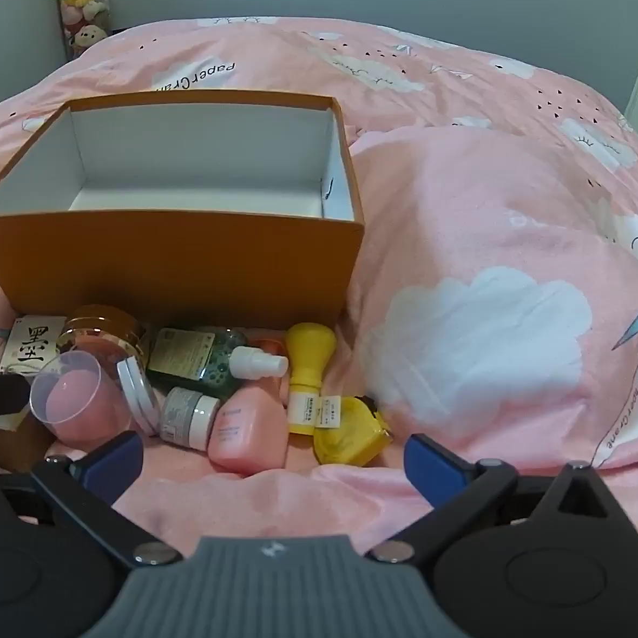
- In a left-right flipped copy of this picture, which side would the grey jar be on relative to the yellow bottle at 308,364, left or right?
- right
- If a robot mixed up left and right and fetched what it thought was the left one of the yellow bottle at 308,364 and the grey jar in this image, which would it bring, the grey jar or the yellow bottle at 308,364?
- the yellow bottle
